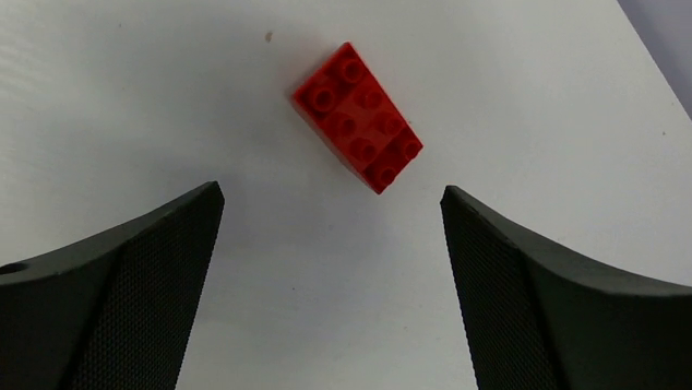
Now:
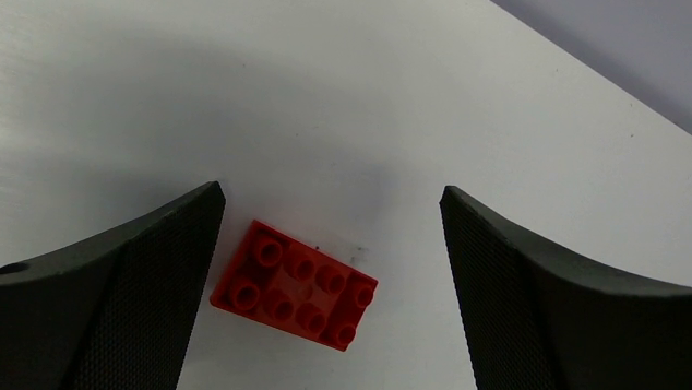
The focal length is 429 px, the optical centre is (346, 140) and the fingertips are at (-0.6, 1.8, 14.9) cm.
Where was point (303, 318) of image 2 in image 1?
[359, 144]
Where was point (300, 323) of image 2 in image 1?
[354, 148]
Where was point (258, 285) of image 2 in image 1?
[334, 93]
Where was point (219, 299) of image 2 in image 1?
[300, 99]
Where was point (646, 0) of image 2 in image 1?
out of view
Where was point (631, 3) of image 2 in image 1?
out of view
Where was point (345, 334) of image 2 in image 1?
[387, 175]
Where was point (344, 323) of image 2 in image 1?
[388, 166]
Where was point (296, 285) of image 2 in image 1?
[362, 113]
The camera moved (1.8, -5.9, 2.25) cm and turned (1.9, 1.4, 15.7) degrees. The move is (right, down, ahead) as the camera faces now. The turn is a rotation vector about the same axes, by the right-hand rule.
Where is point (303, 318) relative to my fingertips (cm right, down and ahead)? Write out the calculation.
In image 1: (359, 144)
Lens distortion: small
Without the rotation = (359, 144) rotated by (-1.9, -1.4, -15.7) degrees = (351, 156)
Disparity in y = 156 - 318 = -162 px
Pixels from centre = 156 - 140 = 16 px
Depth = (focal length * move down - pixels from centre * move ahead) / disparity = (429 * (-5.9) - 16 * 2.25) / (-162) = (-2531.1 - 36) / (-162) = -2567.1 / (-162) = 15.8 cm
Right of the camera = (x - centre x) * depth / focal length = (303 - 346) * 15.8 / 429 = -1.6 cm
Down from the camera = (y - centre y) * depth / focal length = (318 - 140) * 15.8 / 429 = 6.6 cm
Offset = (right, down, depth) - fingertips = (-1.6, 6.6, 15.8) - (-0.6, 1.8, 14.9) = (-1.0, 4.8, 0.9) cm
If I closed now, would that point be between the fingertips? no
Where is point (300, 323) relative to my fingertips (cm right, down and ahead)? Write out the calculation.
In image 1: (354, 148)
Lens distortion: small
Without the rotation = (354, 148) rotated by (-1.9, -1.4, -15.7) degrees = (347, 161)
Disparity in y = 161 - 323 = -162 px
Pixels from centre = 161 - 140 = 21 px
Depth = (focal length * move down - pixels from centre * move ahead) / disparity = (429 * (-5.9) - 21 * 2.25) / (-162) = (-2531.1 - 47.25) / (-162) = -2578.35 / (-162) = 15.9 cm
Right of the camera = (x - centre x) * depth / focal length = (300 - 346) * 15.9 / 429 = -1.7 cm
Down from the camera = (y - centre y) * depth / focal length = (323 - 140) * 15.9 / 429 = 6.8 cm
Offset = (right, down, depth) - fingertips = (-1.7, 6.8, 15.9) - (-0.6, 1.8, 14.9) = (-1.1, 5.0, 1.0) cm
If I closed now, would that point be between the fingertips? no
